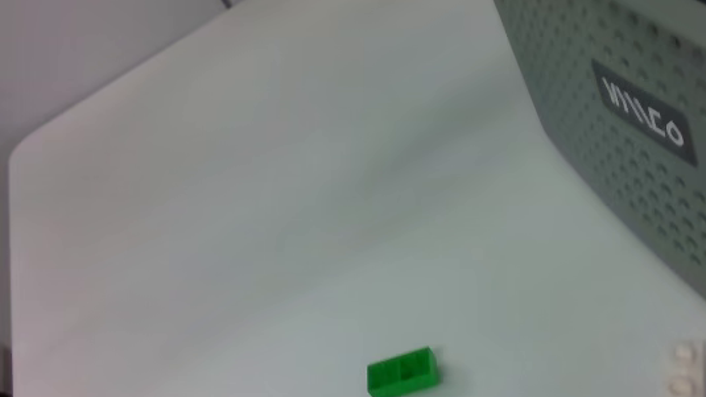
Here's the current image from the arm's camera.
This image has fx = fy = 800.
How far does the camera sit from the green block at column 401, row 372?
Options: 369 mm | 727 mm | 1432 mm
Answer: 369 mm
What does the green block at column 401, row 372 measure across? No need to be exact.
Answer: 18 mm
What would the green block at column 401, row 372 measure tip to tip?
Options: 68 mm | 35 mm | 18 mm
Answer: 35 mm
